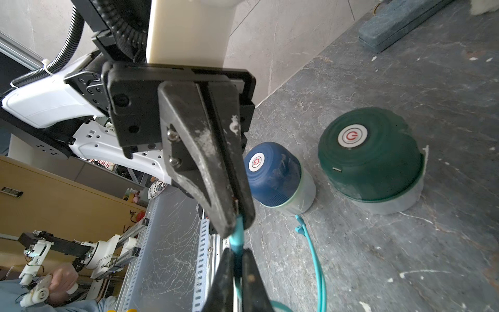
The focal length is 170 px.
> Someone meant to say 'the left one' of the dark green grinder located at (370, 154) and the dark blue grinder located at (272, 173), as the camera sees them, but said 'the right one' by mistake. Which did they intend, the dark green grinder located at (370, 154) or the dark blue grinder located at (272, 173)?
The dark blue grinder
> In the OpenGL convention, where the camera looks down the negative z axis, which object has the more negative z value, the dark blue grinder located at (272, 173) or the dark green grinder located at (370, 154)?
The dark blue grinder
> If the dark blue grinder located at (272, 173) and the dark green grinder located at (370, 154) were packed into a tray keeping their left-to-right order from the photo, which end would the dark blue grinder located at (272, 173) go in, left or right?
Left
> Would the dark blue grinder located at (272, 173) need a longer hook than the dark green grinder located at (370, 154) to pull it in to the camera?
Yes
